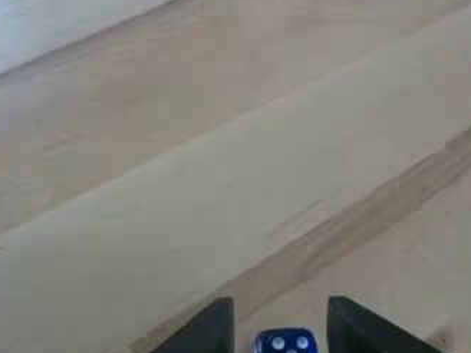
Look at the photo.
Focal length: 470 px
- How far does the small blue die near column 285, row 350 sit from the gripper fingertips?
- 13 mm
